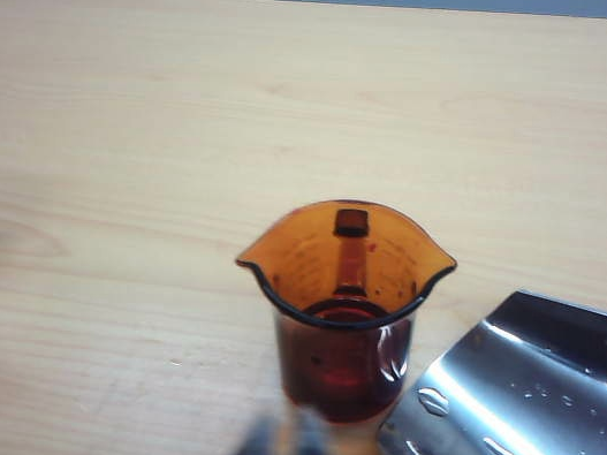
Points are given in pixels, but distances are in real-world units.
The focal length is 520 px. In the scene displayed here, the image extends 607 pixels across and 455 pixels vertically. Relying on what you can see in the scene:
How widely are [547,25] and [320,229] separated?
0.402 meters

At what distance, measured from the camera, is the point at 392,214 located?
0.187 m

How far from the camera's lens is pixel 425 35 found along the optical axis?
463mm

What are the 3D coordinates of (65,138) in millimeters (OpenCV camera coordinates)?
(-154, -58, 350)

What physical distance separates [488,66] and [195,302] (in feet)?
1.011

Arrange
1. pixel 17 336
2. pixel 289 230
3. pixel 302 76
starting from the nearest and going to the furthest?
pixel 289 230, pixel 17 336, pixel 302 76

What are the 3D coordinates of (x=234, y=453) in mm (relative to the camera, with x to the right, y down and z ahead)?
(-24, 78, 186)

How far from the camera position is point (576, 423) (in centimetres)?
17.2

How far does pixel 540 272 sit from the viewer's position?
24.2 cm

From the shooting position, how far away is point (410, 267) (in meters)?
0.179

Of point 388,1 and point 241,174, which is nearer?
point 241,174

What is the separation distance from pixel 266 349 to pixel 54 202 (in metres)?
0.161

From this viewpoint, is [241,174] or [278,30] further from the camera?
[278,30]

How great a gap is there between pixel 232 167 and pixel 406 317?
0.627 feet

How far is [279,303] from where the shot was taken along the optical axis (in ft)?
0.504

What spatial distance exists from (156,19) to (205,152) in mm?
248

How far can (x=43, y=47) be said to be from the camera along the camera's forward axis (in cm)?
46.6

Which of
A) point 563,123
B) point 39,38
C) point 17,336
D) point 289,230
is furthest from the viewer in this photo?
point 39,38

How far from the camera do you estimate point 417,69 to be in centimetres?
41.2

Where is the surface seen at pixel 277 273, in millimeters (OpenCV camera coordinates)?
(-9, 16, 181)

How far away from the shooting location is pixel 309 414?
0.195 meters

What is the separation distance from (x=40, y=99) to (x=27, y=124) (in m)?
0.036

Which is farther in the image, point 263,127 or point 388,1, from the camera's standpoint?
point 388,1
